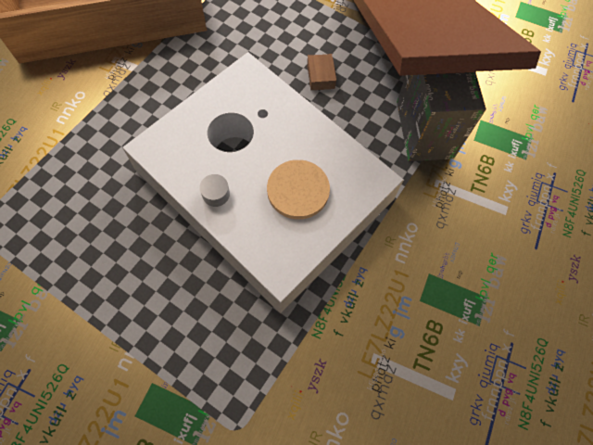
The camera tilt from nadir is 22 degrees.
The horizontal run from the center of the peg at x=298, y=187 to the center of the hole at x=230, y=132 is 8 centimeters.
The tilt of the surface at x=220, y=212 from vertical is 90 degrees.
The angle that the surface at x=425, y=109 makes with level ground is 90 degrees.
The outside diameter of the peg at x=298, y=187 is 5 centimeters.
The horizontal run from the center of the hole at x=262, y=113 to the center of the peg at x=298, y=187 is 8 centimeters.
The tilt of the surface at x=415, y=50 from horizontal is 28 degrees.
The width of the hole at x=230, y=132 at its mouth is 4 centimeters.
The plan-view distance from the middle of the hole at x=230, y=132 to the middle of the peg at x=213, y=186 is 6 centimeters.
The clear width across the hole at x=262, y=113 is 1 centimeter.
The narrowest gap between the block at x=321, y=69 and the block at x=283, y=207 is 3 centimeters.
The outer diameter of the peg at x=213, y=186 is 2 centimeters.
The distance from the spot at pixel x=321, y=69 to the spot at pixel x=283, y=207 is 18 centimeters.
